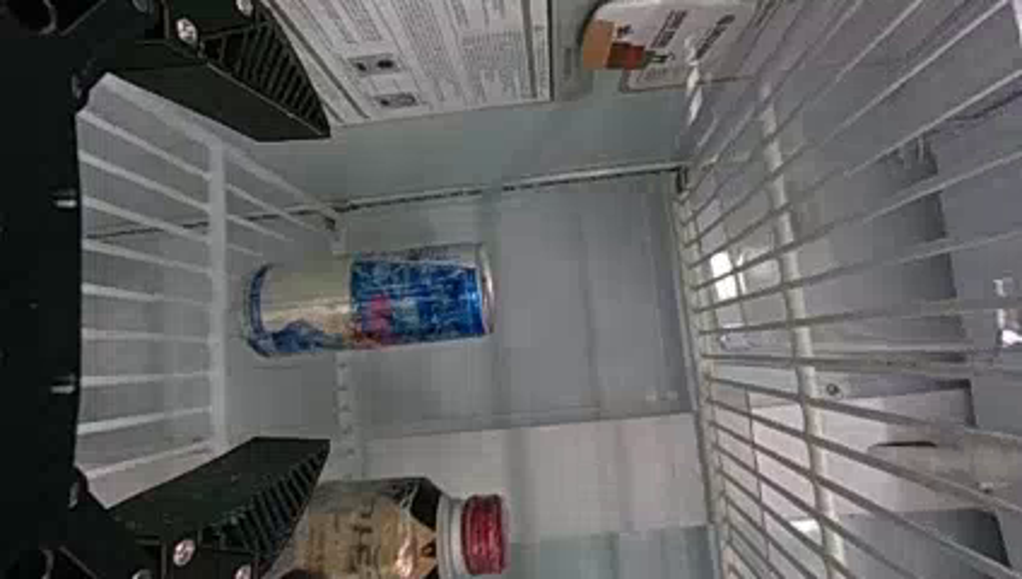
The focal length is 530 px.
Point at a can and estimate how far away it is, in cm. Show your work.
Pixel: (410, 295)
Edge pixels: (363, 253), (372, 349)
Apparent size = √((372 − 363)² + (349 − 253)²) = 96 px
Physical size ≈ 5.2 cm
Distance = focal length × physical size / apparent size = 530 × 5.2 / 96 = 28.7 cm
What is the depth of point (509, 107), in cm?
28.6
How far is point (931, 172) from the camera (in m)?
0.408
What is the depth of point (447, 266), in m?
0.272
